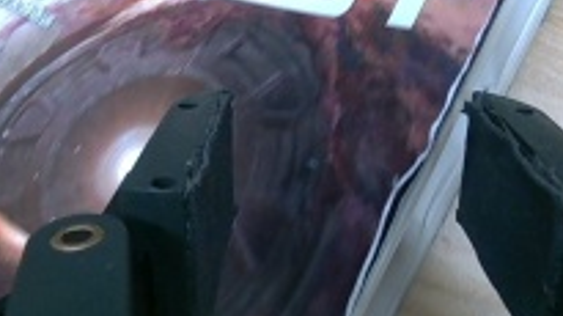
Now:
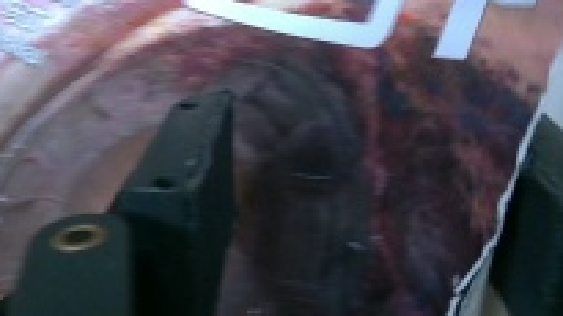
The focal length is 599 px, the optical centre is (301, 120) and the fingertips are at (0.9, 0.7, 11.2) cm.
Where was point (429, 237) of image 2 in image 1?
[374, 154]
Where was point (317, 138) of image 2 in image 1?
[285, 84]
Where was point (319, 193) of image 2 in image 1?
[285, 126]
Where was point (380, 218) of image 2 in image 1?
[334, 142]
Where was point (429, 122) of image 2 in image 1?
[379, 72]
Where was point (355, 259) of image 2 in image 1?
[312, 175]
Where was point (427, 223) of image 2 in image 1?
[372, 145]
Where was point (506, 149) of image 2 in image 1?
[438, 92]
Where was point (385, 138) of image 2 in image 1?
[342, 84]
